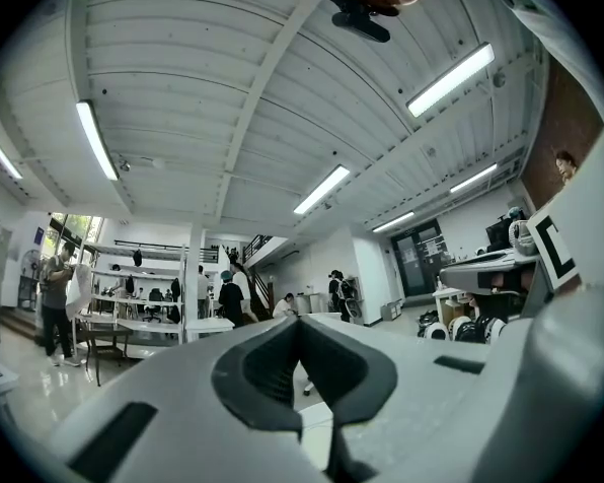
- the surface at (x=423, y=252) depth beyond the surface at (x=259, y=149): 2.92 m
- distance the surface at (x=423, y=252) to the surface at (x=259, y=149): 5.97 m
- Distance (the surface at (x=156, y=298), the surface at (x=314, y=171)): 6.10 m
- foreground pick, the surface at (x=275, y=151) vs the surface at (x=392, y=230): The surface at (x=275, y=151)
